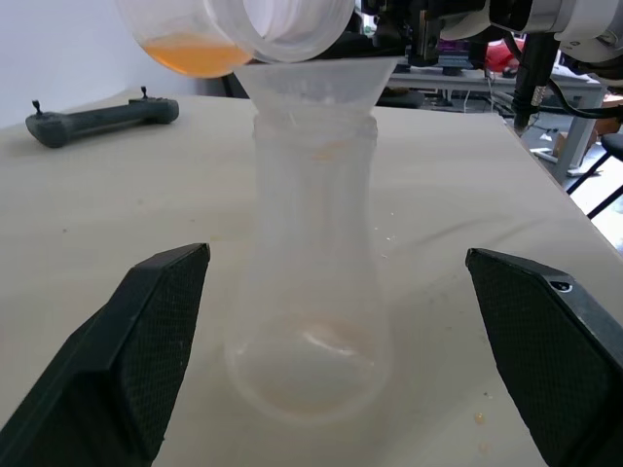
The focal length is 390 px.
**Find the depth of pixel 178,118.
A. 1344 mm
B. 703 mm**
B

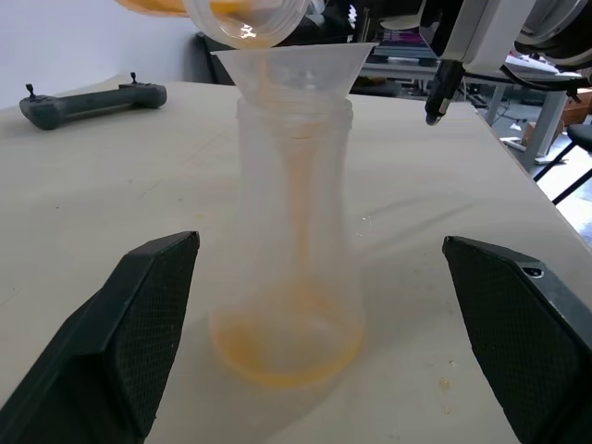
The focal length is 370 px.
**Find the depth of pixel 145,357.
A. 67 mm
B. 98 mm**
A

